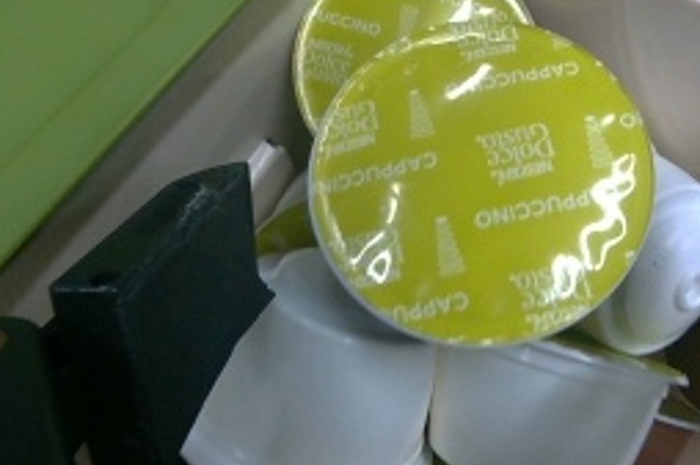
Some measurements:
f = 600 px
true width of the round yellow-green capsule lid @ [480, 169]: 5.3 cm
